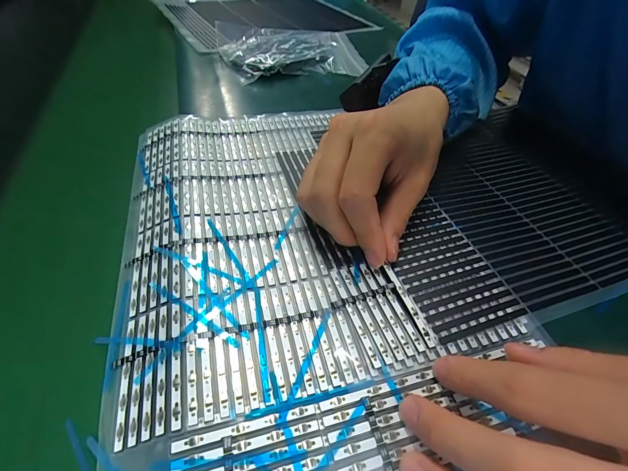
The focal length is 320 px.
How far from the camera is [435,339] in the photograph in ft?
0.564

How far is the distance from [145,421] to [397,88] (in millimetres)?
291

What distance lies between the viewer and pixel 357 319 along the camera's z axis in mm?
174

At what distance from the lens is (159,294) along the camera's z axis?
173 millimetres

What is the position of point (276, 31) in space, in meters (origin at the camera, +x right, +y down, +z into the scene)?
(-0.053, -0.288, 0.446)

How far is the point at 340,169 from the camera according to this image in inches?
7.28

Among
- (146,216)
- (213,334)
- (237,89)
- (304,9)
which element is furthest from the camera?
(304,9)

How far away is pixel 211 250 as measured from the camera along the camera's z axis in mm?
196

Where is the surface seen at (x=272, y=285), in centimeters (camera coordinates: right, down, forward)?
(-2.4, 2.9, 18.7)

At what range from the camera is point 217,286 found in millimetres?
181

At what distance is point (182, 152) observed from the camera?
0.254m

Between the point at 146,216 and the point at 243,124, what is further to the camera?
the point at 243,124

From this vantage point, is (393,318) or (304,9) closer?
(393,318)

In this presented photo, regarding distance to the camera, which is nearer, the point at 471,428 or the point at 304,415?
the point at 471,428

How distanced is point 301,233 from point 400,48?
253mm

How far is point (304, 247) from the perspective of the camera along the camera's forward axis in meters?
0.207

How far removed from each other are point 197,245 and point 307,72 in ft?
0.960

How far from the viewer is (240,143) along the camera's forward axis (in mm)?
277

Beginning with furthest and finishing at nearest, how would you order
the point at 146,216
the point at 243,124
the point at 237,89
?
the point at 237,89 → the point at 243,124 → the point at 146,216

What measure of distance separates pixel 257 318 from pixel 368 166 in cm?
10.3

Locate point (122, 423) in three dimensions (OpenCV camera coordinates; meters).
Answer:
(-0.084, 0.083, 0.140)

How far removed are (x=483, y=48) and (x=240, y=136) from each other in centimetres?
24.8

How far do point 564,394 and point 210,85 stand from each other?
0.385 meters
